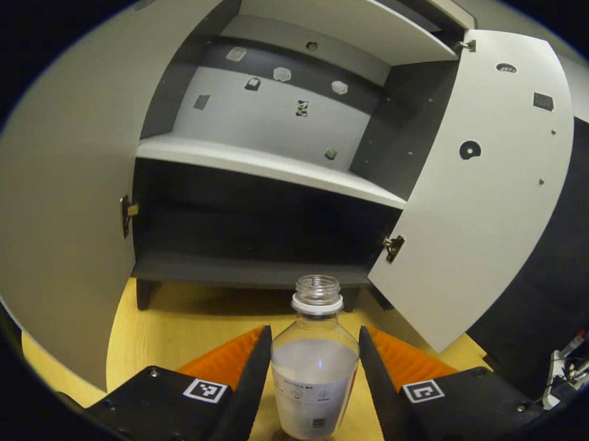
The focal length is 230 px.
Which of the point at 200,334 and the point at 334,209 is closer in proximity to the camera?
the point at 200,334

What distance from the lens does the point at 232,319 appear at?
0.374 metres

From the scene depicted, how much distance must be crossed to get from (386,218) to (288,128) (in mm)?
334

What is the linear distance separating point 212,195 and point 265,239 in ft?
0.610

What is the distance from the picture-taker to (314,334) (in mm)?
121

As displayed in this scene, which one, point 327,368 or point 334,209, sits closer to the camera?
point 327,368

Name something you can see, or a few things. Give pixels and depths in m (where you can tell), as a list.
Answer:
- clear plastic bottle [314,382]
- white cabinet [266,164]: 0.299 m

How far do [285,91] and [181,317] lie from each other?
58.8 cm

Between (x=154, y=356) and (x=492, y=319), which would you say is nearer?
(x=154, y=356)

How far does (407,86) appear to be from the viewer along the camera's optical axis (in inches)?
16.92

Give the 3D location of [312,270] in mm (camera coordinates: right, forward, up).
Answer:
(30, 394, -101)

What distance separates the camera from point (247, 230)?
46.7 cm

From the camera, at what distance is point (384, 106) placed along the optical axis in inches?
19.88

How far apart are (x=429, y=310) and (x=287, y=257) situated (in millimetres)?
267

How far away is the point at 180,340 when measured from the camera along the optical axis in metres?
0.291

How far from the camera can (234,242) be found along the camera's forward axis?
409 mm

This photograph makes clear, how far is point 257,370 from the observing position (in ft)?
0.329

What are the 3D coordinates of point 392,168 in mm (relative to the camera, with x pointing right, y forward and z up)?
(211, 453, 133)
